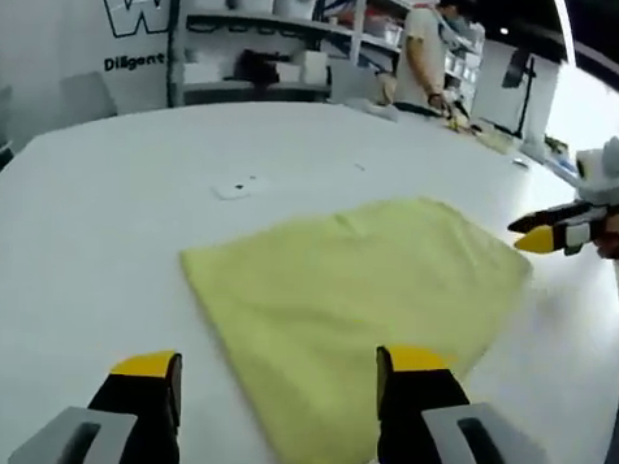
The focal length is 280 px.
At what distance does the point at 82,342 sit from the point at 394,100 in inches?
66.29

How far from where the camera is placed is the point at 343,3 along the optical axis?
7.527 feet

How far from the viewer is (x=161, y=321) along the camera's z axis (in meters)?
0.172

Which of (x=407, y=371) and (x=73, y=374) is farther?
(x=73, y=374)

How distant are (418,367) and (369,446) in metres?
0.083

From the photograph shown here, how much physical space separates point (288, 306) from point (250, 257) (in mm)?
62

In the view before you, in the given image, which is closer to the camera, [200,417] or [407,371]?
[407,371]

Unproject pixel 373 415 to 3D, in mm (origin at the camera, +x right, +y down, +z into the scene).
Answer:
(43, 113, 141)

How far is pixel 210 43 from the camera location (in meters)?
1.902

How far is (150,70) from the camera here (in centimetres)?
174.1

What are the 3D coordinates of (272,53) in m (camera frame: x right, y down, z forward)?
(-0.319, -1.762, 2.306)

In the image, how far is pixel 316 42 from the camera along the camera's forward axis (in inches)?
96.16

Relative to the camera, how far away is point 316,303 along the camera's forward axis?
0.210 m

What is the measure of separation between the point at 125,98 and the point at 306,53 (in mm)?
1578

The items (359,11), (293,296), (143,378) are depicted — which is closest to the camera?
(143,378)

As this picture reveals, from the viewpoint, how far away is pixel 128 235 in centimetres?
23.6

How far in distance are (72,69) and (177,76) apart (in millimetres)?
1037

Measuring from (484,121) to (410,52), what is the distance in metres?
0.920

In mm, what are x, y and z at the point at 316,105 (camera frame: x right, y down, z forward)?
(36, -471, 961)

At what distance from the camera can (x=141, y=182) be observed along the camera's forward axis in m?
0.325

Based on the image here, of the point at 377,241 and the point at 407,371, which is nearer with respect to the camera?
the point at 407,371

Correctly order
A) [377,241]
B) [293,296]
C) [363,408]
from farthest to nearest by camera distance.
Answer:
1. [377,241]
2. [293,296]
3. [363,408]

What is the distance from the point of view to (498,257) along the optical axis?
0.291m
